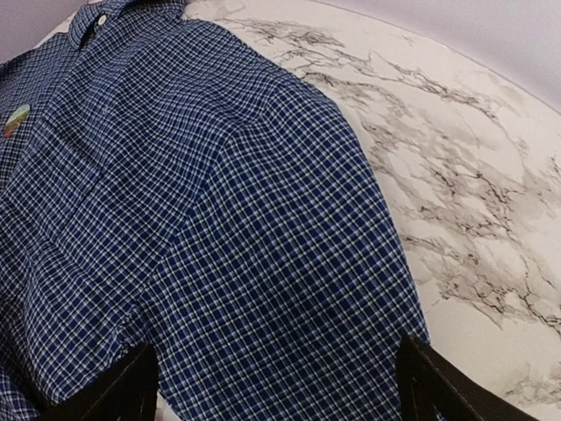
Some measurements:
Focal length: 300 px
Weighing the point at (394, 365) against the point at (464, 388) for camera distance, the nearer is the point at (464, 388).
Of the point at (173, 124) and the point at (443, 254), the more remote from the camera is the point at (173, 124).
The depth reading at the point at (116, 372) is 7 centimeters.
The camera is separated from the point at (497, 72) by 22 centimeters.
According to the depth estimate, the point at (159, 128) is 19 centimeters from the camera.
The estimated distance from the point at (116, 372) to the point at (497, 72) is 35 centimeters.
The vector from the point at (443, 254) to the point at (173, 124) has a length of 19 centimeters.
